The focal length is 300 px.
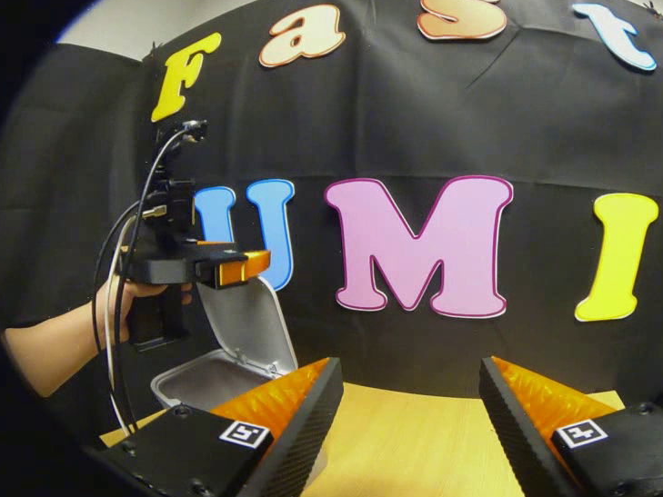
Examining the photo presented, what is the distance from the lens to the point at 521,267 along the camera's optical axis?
1.497 ft

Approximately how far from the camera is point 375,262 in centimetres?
58.5

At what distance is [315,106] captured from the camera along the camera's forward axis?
56.4 centimetres

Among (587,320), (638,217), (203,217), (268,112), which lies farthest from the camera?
(203,217)

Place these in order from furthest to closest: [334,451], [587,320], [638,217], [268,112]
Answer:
[268,112]
[334,451]
[587,320]
[638,217]

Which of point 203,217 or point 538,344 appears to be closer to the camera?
point 538,344

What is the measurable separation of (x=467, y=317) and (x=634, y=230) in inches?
16.58

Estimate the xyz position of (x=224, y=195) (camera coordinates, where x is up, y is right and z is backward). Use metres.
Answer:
(0.147, -0.282, -0.695)

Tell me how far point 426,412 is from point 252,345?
0.49m

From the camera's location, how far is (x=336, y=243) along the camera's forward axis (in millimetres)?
624

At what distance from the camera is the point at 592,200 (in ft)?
1.18

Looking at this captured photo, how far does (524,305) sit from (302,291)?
1.664ft

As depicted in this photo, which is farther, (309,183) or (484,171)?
(309,183)

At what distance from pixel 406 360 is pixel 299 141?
62.4 cm

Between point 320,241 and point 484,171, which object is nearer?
point 484,171

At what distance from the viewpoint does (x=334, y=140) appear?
1.840 feet

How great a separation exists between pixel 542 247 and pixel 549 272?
0.200ft

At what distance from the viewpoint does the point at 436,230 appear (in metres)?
0.51

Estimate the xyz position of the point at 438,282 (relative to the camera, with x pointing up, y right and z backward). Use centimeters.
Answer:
(-7.7, 20.9, -53.6)

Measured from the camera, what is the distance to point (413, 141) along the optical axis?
1.600ft

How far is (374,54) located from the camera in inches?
18.72

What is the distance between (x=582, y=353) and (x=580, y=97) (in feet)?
2.13

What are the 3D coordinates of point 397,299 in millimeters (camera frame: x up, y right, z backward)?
(-123, 137, -586)
